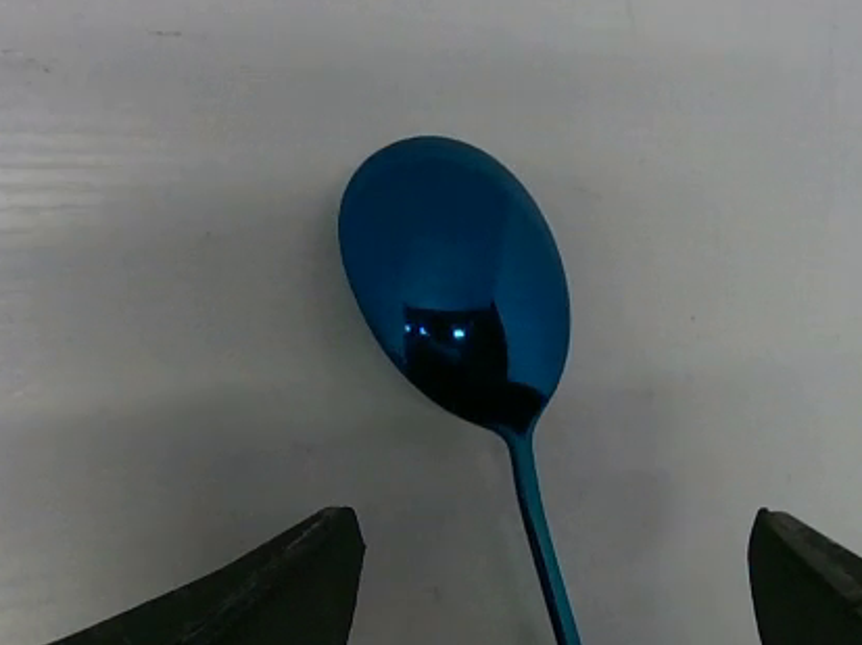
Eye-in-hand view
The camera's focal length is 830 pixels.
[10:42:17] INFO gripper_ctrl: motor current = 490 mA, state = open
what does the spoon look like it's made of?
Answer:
it looks like shiny, polished metal.
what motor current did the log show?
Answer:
490 mA
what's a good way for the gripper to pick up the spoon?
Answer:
pinch it by the handle
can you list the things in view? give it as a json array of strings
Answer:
["blue spoon", "light grey surface", "two dark gripper fingers"]
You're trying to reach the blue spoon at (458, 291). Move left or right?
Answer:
left
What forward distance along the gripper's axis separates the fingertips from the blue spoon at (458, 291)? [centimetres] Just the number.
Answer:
3.2
